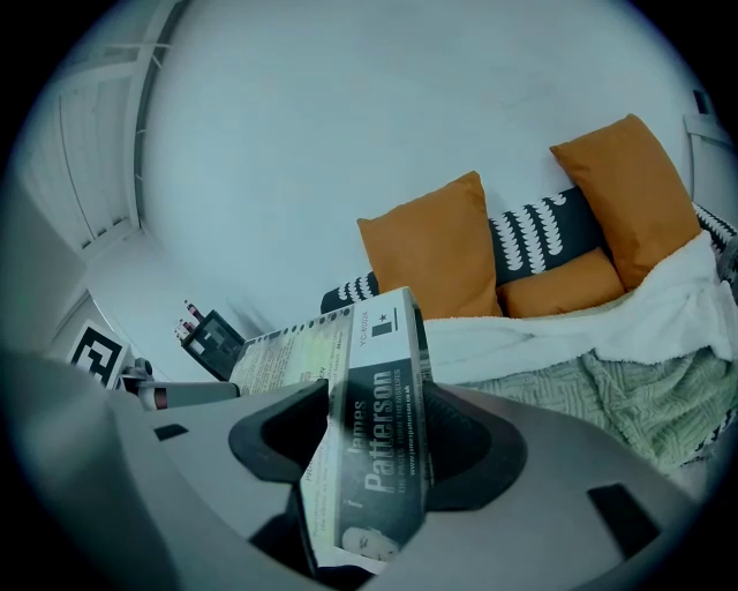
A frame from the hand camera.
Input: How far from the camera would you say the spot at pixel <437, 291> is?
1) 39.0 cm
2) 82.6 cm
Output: 1
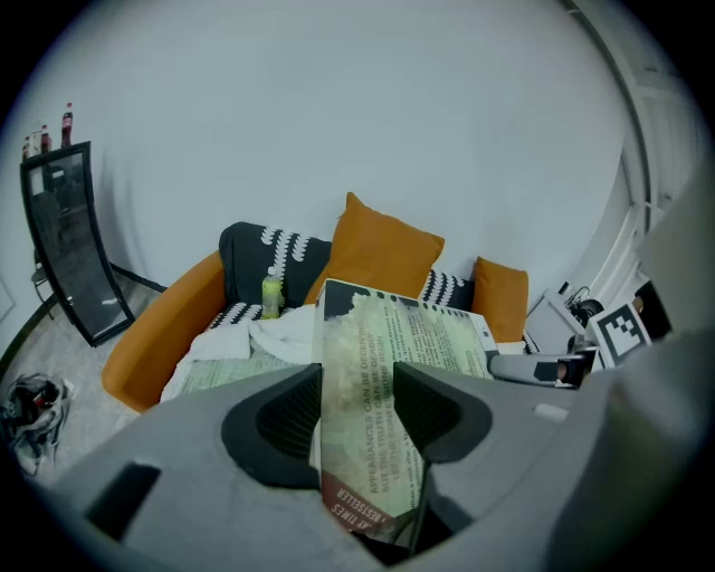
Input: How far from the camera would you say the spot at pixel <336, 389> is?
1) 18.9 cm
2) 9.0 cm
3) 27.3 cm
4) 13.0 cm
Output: 2
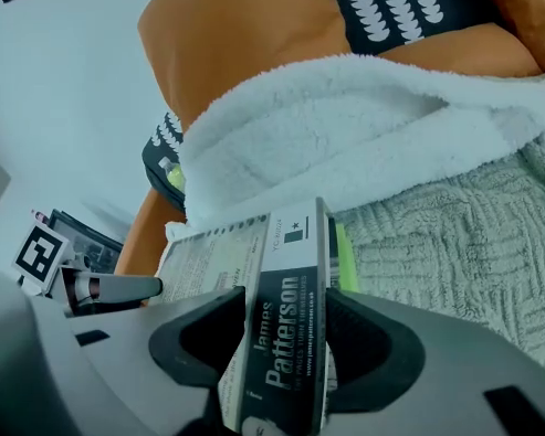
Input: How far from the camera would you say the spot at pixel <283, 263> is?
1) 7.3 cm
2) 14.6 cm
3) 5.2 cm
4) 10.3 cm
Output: 4
